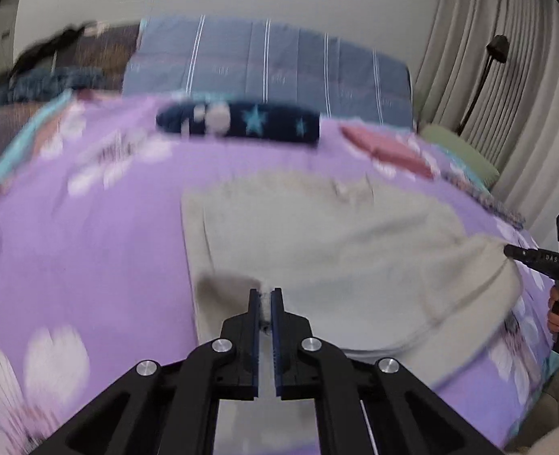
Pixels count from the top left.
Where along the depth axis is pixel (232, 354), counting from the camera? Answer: 6.8 cm.
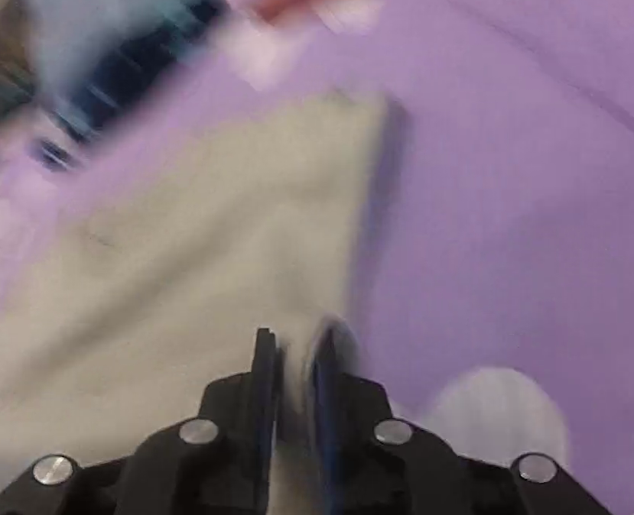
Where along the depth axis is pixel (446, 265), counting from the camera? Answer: 16.3 cm.
